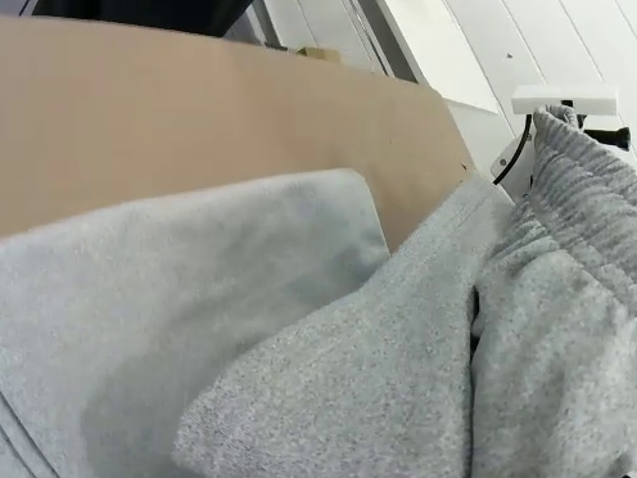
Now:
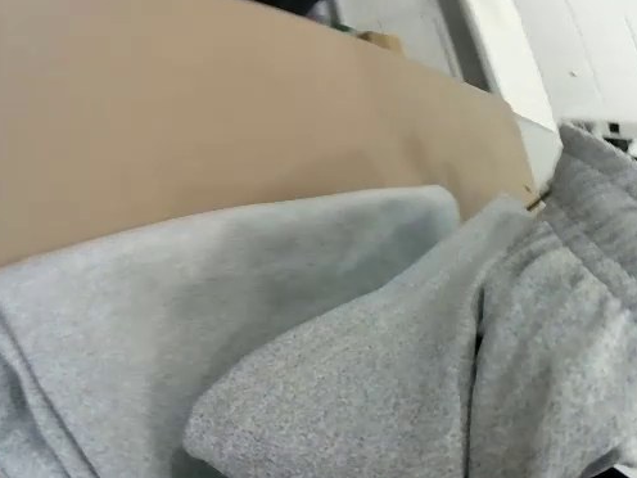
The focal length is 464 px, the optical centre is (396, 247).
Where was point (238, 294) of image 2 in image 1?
[159, 280]
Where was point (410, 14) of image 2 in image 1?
[344, 26]
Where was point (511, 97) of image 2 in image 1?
[441, 85]
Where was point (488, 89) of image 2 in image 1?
[416, 81]
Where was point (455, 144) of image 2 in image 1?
[376, 133]
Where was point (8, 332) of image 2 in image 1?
out of view
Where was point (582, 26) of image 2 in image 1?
[512, 8]
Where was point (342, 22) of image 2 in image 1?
[279, 44]
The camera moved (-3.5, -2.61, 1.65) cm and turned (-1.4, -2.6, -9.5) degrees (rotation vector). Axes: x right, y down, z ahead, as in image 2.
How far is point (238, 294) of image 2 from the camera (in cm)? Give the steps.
Match in image 1: (159, 280)
Lens distortion: too large to triangulate
Depth by eye ≈ 17.9 cm
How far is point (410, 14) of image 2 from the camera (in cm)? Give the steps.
Match in image 1: (344, 26)
Lens distortion: too large to triangulate
Depth by eye ≈ 167.9 cm
